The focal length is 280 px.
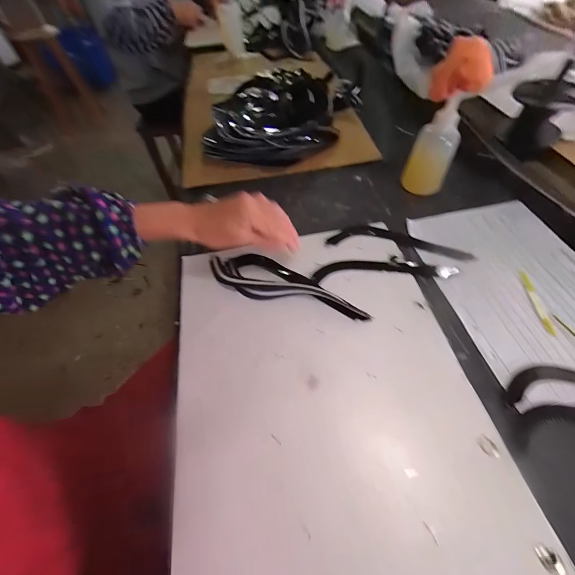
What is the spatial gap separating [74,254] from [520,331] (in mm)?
522

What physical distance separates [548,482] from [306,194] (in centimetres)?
47.3

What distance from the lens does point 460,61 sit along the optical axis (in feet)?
1.101

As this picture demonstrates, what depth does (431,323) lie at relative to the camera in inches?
13.47

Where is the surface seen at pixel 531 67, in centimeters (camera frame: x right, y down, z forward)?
(35.2, -31.7, 40.1)

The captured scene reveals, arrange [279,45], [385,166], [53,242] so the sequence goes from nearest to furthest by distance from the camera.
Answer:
1. [53,242]
2. [385,166]
3. [279,45]

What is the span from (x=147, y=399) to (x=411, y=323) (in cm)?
43.5

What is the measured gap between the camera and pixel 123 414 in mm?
456

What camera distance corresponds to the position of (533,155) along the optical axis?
0.438m

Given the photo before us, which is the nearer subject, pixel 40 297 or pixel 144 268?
pixel 40 297

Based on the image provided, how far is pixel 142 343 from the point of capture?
4.071 ft

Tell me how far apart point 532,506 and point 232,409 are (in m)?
0.293

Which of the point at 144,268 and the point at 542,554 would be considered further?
the point at 144,268

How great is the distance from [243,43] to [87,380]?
143.3cm

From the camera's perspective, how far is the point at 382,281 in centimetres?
38.2

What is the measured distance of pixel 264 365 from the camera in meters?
0.330

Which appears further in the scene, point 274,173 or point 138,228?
point 274,173

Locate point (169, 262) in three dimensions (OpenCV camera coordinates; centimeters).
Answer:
(-61.6, -13.0, 145.0)

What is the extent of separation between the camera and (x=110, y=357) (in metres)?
1.218

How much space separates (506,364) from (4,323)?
1872mm

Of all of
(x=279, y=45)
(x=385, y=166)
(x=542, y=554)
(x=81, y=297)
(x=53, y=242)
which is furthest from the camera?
(x=81, y=297)

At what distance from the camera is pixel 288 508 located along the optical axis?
0.291 metres

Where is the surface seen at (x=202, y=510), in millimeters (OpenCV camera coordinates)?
(-88, 231, 289)
